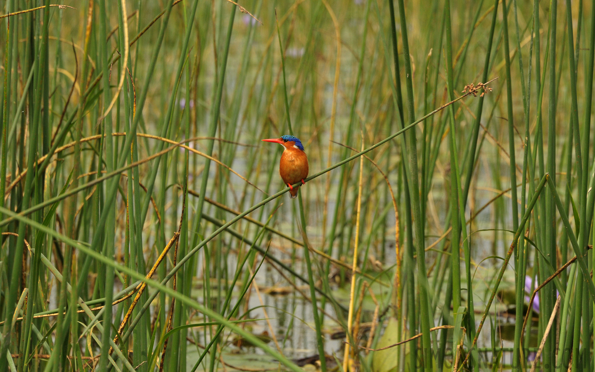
Prompt: What's the distance from my viewpoint to the yellow reed stalk located at x=355, y=262?
A. 142.5 cm B. 451.4 cm C. 80.1 cm D. 253.6 cm
Response: A

Prompt: If I'm looking through this camera, how far away is the surface at x=458, y=235?
A. 208.6 cm B. 63.9 cm C. 115.4 cm
Response: C

Prompt: What distance separates the surface at x=542, y=145 from the camera?
A. 220.8 cm B. 114.9 cm
Response: B

Prompt: How far away does the surface at x=548, y=310 sit from the point where this was shot?
A. 120.2 cm B. 184.1 cm
Response: A

